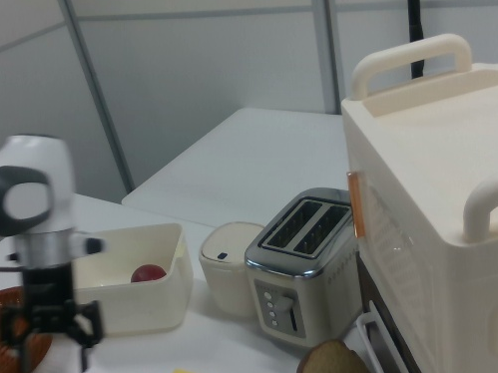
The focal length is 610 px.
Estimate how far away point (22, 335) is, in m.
0.879
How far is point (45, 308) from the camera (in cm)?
87.6
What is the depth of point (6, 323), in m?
0.883
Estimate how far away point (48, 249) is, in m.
0.832
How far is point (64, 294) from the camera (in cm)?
86.1
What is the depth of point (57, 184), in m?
0.830
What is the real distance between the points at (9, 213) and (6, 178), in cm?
4.4
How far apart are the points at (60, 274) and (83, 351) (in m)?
0.121
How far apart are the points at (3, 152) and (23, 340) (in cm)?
28.2
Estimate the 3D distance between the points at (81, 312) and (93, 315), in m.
0.021
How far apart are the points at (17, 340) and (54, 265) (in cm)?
13.3
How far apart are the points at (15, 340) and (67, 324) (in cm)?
8.8
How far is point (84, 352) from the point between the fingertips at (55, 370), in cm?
5.8
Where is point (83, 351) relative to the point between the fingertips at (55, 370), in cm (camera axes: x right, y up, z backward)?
4.7, 3.3, 2.1
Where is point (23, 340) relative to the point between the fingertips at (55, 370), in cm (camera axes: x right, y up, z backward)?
-4.2, 4.8, 1.7
